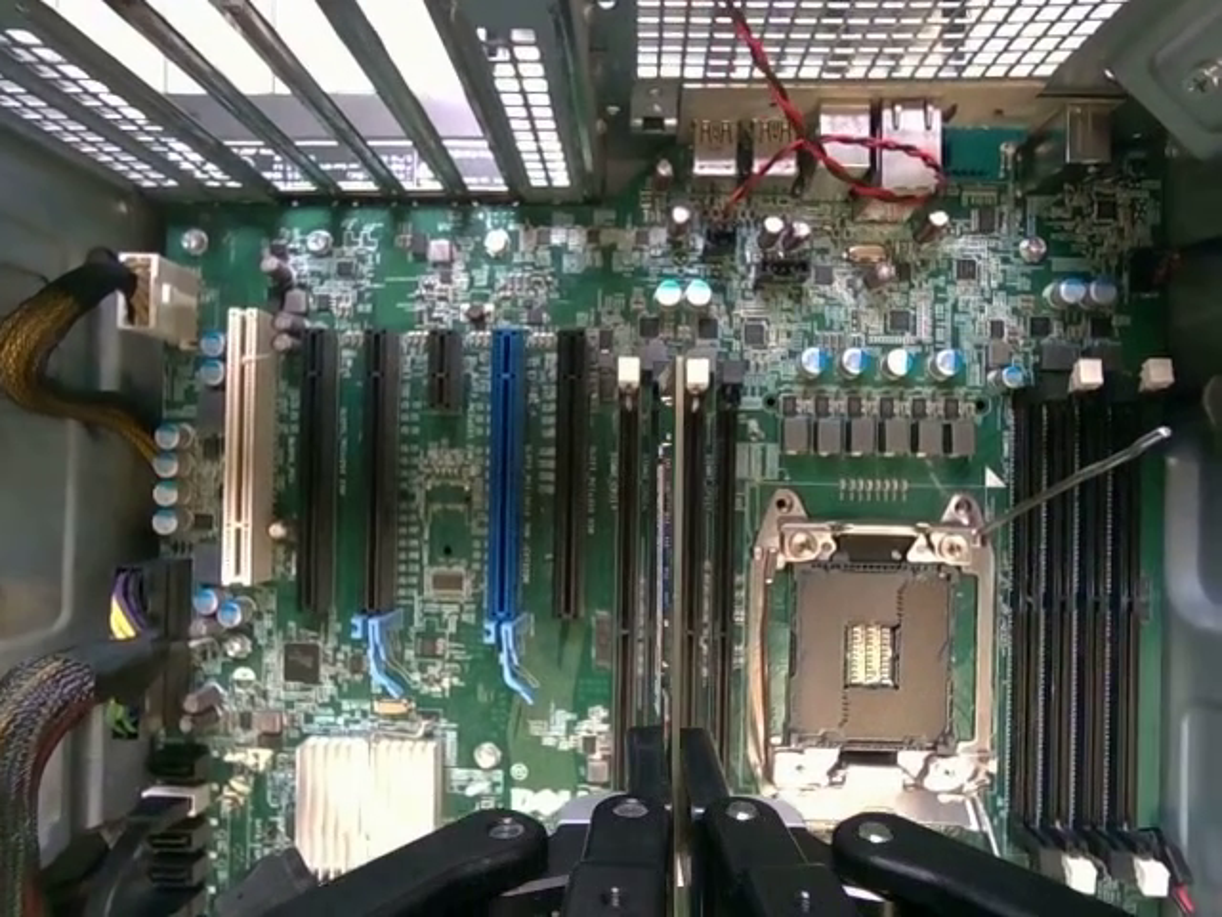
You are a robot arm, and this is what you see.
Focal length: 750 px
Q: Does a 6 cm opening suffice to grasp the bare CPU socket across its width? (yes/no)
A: yes
